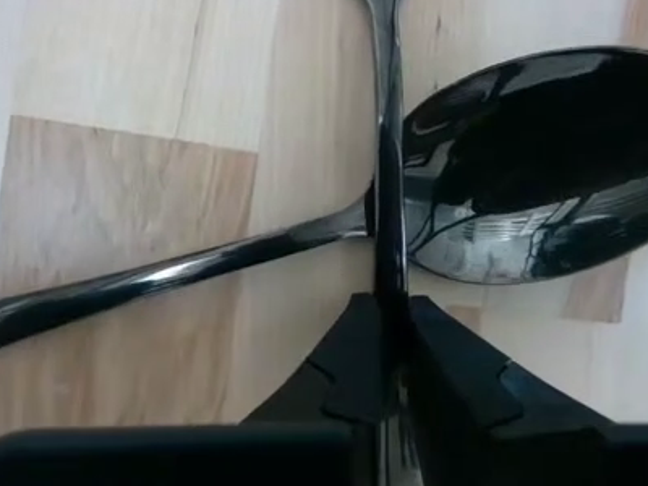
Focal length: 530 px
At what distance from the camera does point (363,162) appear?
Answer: 0.105 meters
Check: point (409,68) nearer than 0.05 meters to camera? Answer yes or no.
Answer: no
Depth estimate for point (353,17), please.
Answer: 0.102 meters
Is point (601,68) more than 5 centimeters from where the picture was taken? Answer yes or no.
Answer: yes
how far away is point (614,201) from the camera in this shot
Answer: 0.100 meters
